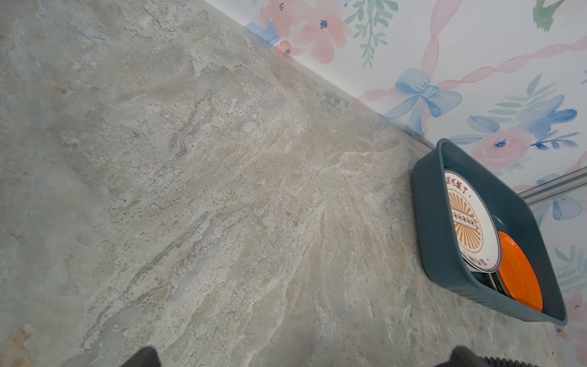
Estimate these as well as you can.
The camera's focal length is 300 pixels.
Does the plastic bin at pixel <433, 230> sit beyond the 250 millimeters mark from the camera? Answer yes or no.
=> Yes.
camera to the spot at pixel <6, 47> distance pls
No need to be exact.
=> The camera is 257 millimeters from the spot at pixel <6, 47>.
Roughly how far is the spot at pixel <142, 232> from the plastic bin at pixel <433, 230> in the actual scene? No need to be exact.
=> roughly 381 millimeters
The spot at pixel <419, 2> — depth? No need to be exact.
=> I'd say 427 millimeters.
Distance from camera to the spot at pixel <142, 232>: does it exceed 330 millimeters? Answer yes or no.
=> No.
